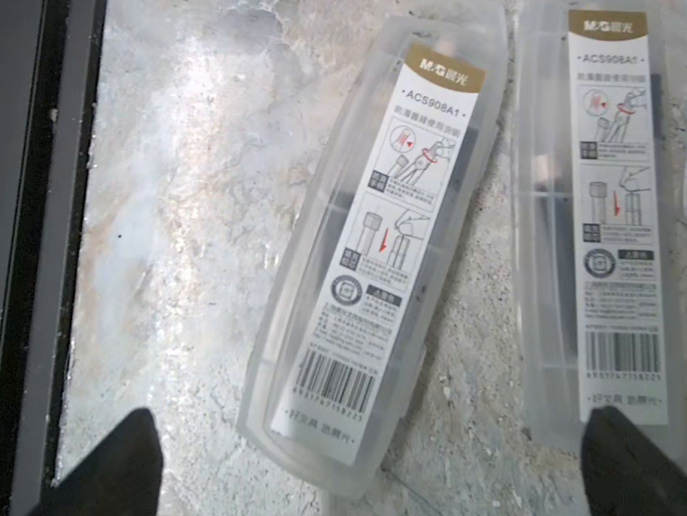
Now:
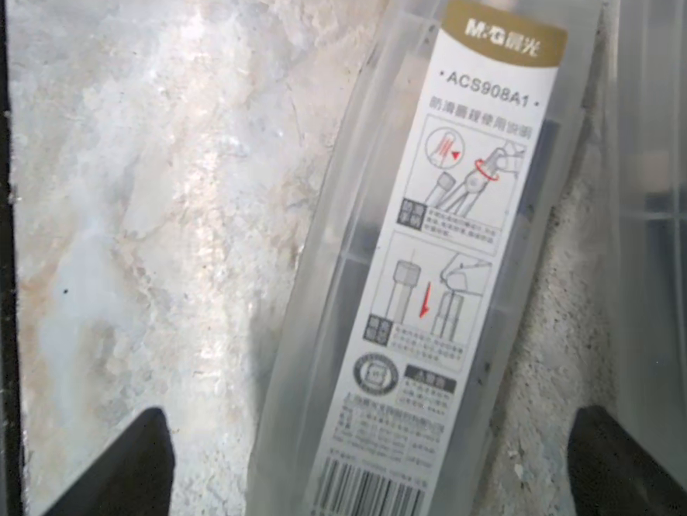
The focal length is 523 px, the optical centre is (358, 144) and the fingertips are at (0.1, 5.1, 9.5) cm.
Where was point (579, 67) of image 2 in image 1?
[493, 95]
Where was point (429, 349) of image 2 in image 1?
[384, 275]
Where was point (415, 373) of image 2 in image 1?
[374, 291]
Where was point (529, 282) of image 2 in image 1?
[456, 239]
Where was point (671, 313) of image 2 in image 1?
[549, 261]
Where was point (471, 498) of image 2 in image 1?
[408, 402]
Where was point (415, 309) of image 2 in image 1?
[377, 246]
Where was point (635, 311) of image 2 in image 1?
[528, 264]
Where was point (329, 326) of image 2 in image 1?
[315, 259]
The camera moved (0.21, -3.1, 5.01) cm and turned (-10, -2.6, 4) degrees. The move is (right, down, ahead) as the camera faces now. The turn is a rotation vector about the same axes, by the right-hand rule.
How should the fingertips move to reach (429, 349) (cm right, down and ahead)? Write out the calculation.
In image 1: (384, 275)
Lens distortion: small
Without the rotation = (384, 275) rotated by (10, 2.6, -4) degrees = (413, 179)
Disparity in y = 179 - 349 = -170 px
Pixels from centre = 179 - 144 = 35 px
Depth = (focal length * move down - pixels from centre * move ahead) / disparity = (523 * (-3.1) - 35 * 5.01) / (-170) = (-1621.3 - 175.35) / (-170) = -1796.65 / (-170) = 10.6 cm
Right of the camera ≈ 1.4 cm
Down from the camera ≈ 3.9 cm
From the fingertips = (right, down, depth) - fingertips = (1.4, 3.9, 10.6) - (0.1, 5.1, 9.5) = (1.3, -1.2, 1.1) cm
Between the fingers? no
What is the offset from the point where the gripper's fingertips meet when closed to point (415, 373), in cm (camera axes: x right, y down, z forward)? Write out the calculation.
In image 1: (374, 291)
Lens distortion: small
Without the rotation = (374, 291) rotated by (10, 2.6, -4) degrees = (404, 194)
Disparity in y = 194 - 373 = -179 px
Pixels from centre = 194 - 144 = 50 px
Depth = (focal length * move down - pixels from centre * move ahead) / disparity = (523 * (-3.1) - 50 * 5.01) / (-179) = (-1621.3 - 250.5) / (-179) = -1871.8 / (-179) = 10.5 cm
Right of the camera ≈ 1.1 cm
Down from the camera ≈ 4.3 cm
From the fingertips = (right, down, depth) - fingertips = (1.1, 4.3, 10.5) - (0.1, 5.1, 9.5) = (1.0, -0.8, 1.0) cm
Between the fingers? maybe
